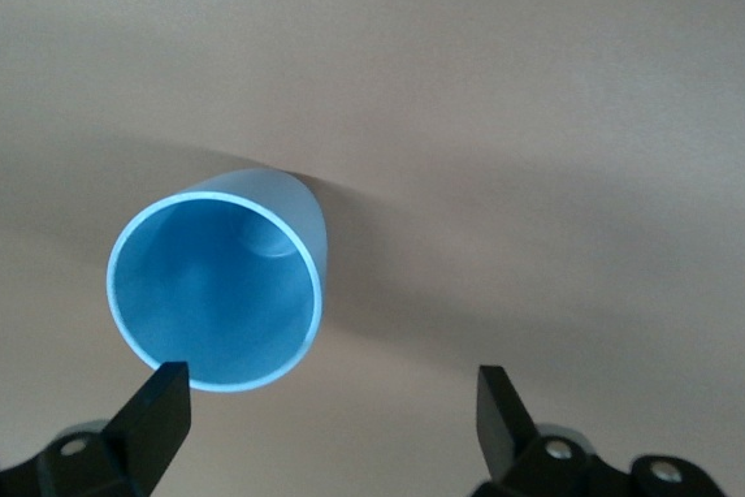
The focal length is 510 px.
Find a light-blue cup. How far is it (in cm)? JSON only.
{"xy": [216, 269], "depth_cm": 25.5}
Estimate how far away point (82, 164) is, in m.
0.27
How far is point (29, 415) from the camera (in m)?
0.31
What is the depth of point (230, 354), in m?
0.21
